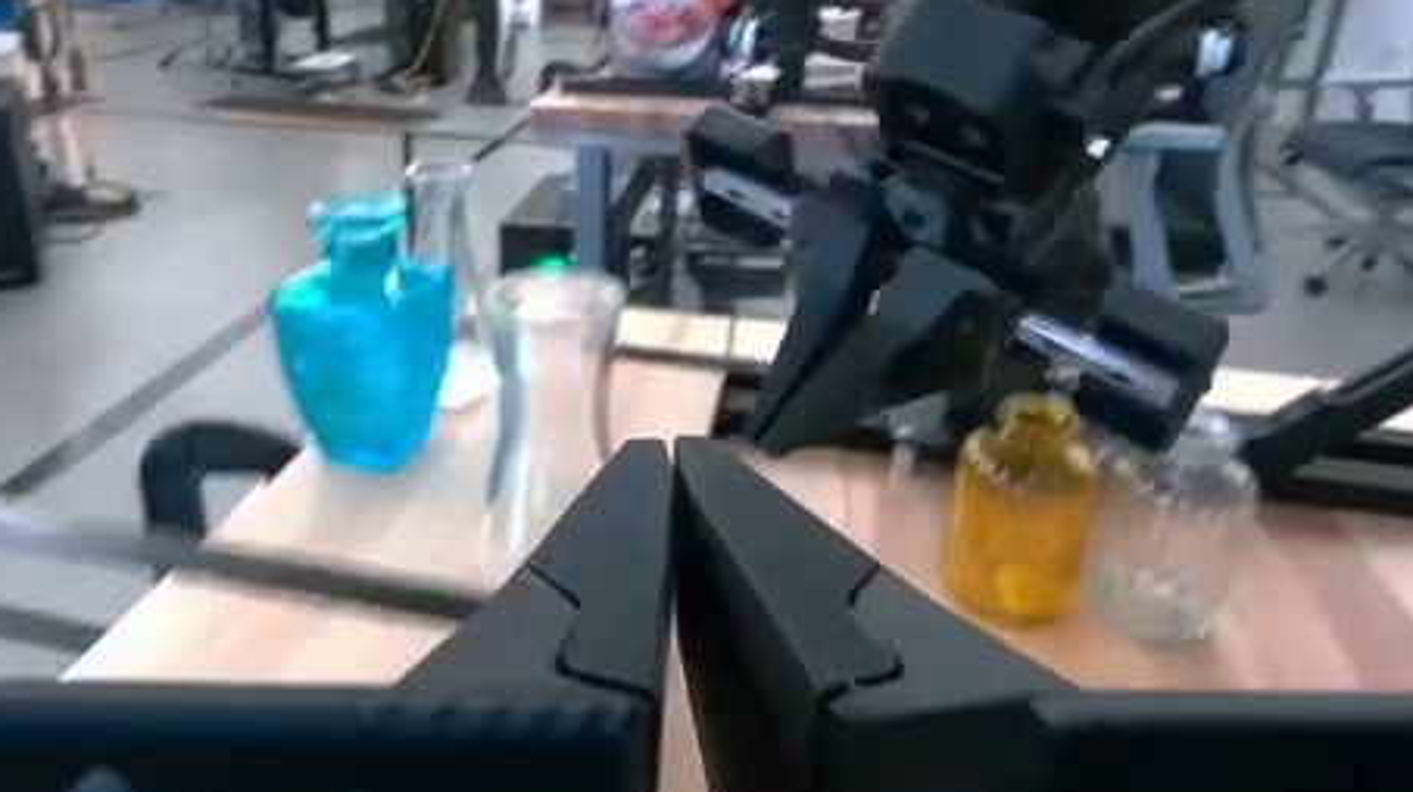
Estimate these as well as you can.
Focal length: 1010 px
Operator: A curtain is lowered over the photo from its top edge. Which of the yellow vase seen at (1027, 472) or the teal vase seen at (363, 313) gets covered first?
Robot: The teal vase
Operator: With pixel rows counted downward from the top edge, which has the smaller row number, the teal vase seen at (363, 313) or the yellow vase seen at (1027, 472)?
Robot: The teal vase
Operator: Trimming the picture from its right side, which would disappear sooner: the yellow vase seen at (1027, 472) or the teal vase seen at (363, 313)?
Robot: The yellow vase
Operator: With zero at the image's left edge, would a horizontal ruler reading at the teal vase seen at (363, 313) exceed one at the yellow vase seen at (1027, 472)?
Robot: No
